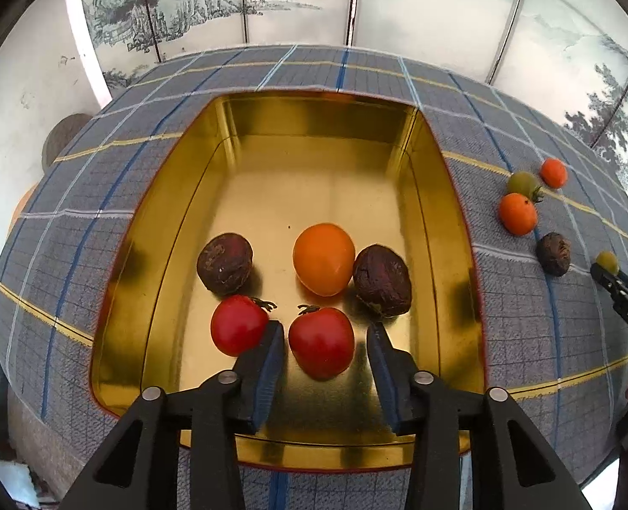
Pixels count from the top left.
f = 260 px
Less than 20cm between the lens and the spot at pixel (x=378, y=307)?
Yes

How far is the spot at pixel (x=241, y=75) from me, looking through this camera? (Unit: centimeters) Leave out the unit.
30.9

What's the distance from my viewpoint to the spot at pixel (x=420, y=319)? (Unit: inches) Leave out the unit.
5.6

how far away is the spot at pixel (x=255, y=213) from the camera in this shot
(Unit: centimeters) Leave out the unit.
17.8

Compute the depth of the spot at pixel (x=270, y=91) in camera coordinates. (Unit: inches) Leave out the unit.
7.0

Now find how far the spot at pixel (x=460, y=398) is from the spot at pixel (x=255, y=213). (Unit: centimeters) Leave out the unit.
16.2

